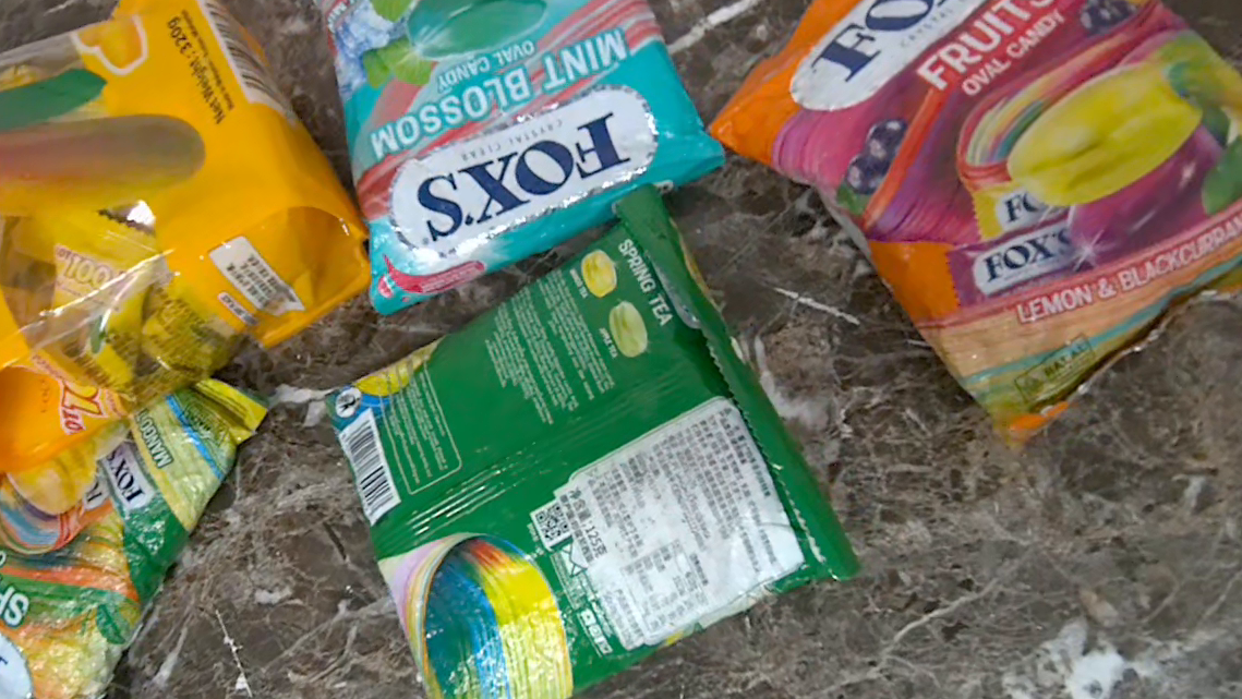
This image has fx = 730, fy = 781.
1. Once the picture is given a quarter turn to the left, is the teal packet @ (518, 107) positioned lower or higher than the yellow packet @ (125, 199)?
Higher.
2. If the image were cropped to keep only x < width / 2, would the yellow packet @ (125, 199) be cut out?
No.
